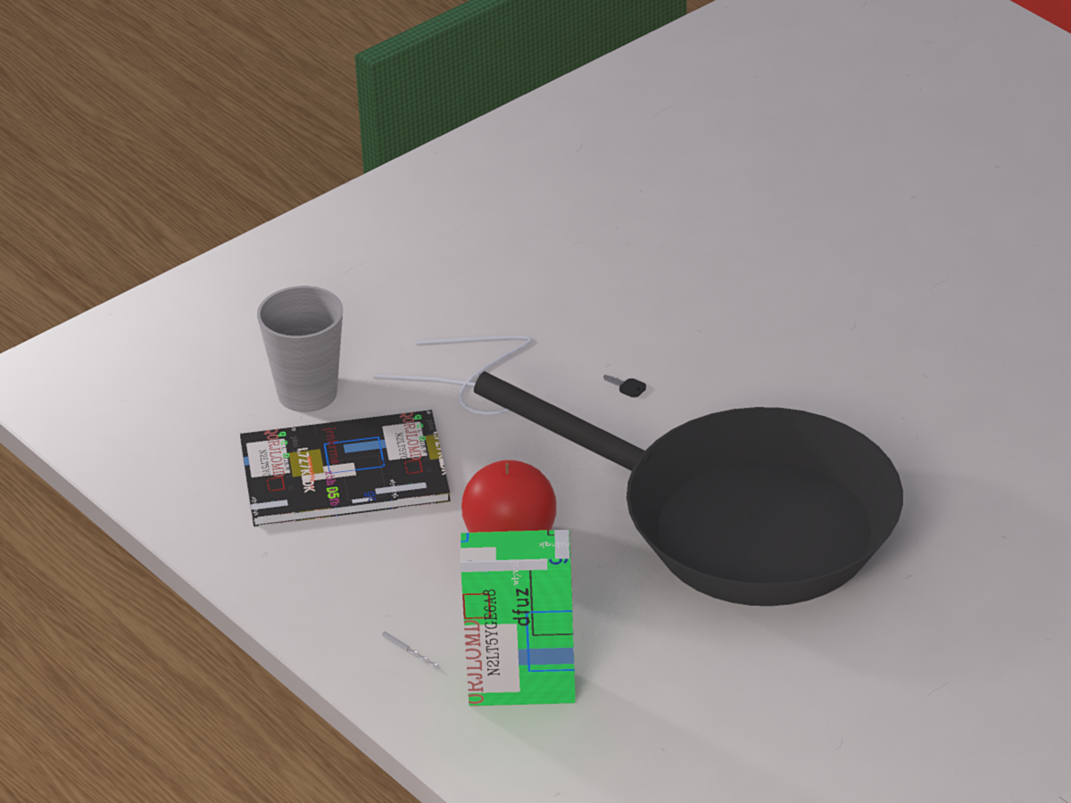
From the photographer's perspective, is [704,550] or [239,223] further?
[239,223]

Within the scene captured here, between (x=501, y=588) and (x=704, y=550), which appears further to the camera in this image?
(x=704, y=550)

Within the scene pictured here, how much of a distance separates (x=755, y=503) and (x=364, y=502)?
1.132 ft

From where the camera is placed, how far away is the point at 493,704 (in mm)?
3009

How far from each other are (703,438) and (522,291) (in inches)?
12.29

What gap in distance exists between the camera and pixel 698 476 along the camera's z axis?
10.588ft

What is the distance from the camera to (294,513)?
3.199m

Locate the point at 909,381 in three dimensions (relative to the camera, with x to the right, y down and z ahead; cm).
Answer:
(34.4, -1.8, 332.9)

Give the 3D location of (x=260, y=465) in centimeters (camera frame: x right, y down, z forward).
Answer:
(-24.7, 5.7, 324.9)

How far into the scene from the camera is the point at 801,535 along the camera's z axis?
124.41 inches

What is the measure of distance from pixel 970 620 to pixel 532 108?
873 mm

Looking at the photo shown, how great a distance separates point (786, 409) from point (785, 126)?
514 millimetres

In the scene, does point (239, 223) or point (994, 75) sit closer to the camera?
point (994, 75)

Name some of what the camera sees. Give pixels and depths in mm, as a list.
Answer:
- cup (303, 344): 3261 mm
- book (344, 467): 3242 mm

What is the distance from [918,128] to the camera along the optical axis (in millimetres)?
3646

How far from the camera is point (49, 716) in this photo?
4.353 m

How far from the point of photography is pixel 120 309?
345.4 cm

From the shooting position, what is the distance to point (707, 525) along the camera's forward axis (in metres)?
3.174
